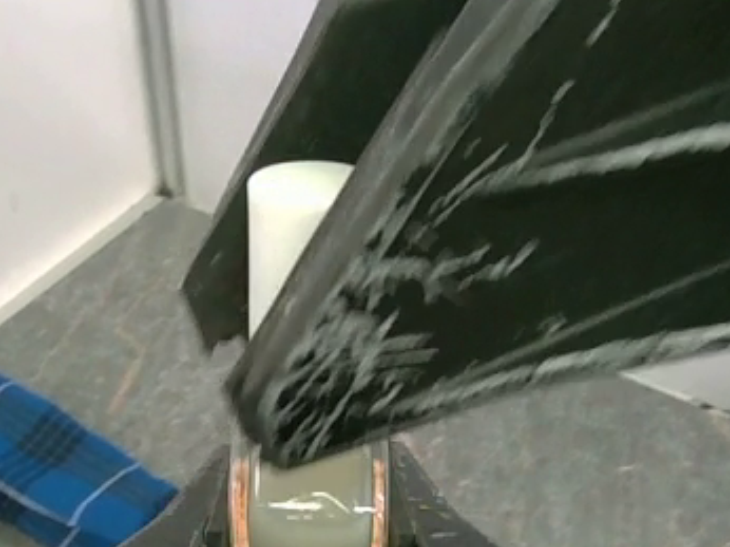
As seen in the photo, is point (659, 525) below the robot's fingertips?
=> yes
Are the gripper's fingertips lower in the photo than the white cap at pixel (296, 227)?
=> yes
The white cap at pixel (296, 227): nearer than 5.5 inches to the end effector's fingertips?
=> yes
